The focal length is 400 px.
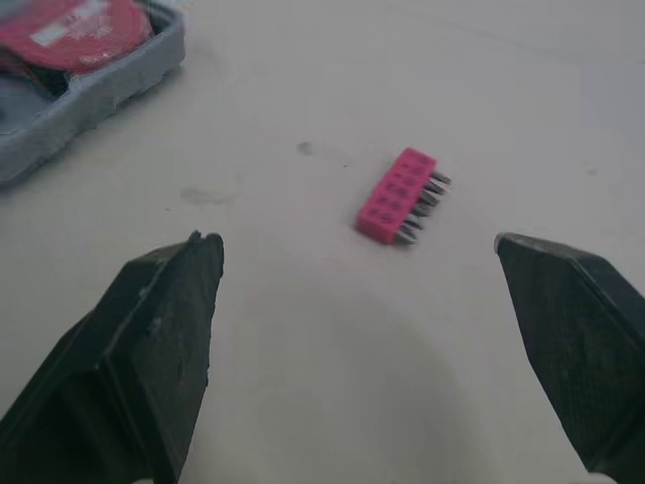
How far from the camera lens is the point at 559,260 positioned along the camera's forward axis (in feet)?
0.233

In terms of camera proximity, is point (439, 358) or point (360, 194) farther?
point (360, 194)

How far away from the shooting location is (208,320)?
8.6 centimetres

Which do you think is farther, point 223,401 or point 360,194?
point 360,194

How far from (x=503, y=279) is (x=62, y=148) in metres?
0.178

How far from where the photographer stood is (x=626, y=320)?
0.058 m

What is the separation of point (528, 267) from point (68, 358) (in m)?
0.085

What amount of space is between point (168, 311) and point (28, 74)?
174 mm

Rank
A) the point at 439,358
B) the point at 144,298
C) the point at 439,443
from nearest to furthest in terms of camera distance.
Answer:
the point at 144,298 → the point at 439,443 → the point at 439,358

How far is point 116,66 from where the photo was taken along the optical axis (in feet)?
0.552

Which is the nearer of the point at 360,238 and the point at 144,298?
the point at 144,298

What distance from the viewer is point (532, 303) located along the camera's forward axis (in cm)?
8.1

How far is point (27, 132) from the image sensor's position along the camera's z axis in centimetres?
14.2

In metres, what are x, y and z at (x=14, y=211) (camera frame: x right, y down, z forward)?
(-0.110, -0.011, 0.138)

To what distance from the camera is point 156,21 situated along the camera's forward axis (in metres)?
0.189

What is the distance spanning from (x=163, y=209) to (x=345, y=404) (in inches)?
3.74

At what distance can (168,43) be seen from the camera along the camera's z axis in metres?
0.185

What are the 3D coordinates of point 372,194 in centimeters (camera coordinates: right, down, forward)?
(1.8, -1.9, 15.5)

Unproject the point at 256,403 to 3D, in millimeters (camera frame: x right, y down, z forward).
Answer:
(-17, 40, 97)

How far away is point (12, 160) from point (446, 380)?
6.47 inches

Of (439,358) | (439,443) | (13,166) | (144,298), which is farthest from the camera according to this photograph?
(13,166)

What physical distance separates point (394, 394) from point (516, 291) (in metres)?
0.041

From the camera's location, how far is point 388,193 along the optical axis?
0.507 ft
